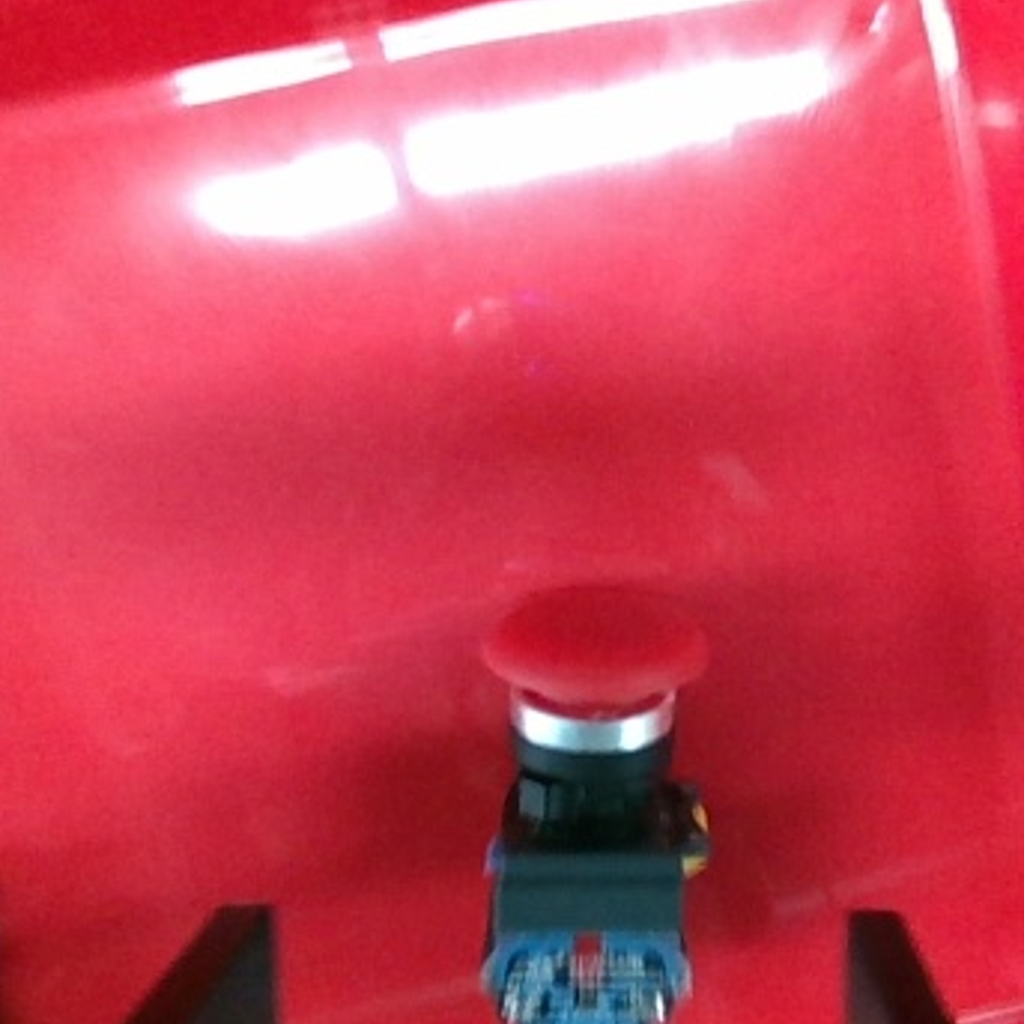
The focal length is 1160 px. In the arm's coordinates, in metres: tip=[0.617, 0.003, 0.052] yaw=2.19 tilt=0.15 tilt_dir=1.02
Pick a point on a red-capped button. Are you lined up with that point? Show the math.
Red-capped button: at (601, 649)
Going straight down, the gripper lands at: (560, 840)
Offset right in the image ≈ 0.008 m
Offset up in the image ≈ 0.027 m
Image right, in the arm's axes = (cos(yaw), sin(yaw)) = (cos(2.19), sin(2.19)) = (-0.580, 0.814)
Image up, in the arm's axes = (-sin(yaw), cos(yaw)) = (-0.814, -0.580)
Move = offset right × image right + offset up × image up = 0.008 × (-0.580, 0.814) + 0.027 × (-0.814, -0.580) = (-0.027, -0.009) m
New position = tip + move = (0.617, 0.003) + (-0.027, -0.009) = (0.590, -0.006) m
Length of the move = √((-0.027)² + (-0.009)²) = 0.028 m
Lined up (within 0.02 m)? 0.028 ≥ 0.02, so no
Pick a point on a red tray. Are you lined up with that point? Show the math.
Red tray: at (243, 258)
Going straight down, the gripper lands at: (560, 840)
Offset right in the image ≈ -0.053 m
Offset up in the image ≈ 0.097 m
Image right, in the arm's axes = (cos(yaw), sin(yaw)) = (cos(2.19), sin(2.19)) = (-0.580, 0.814)
Image up, in the arm's axes = (-sin(yaw), cos(yaw)) = (-0.814, -0.580)
Move = offset right × image right + offset up × image up = -0.053 × (-0.580, 0.814) + 0.097 × (-0.814, -0.580) = (-0.048, -0.099) m
New position = tip + move = (0.617, 0.003) + (-0.048, -0.099) = (0.569, -0.096) m
Length of the move = √((-0.048)² + (-0.099)²) = 0.110 m
Lined up (within 0.02 m)? 0.110 ≥ 0.02, so no
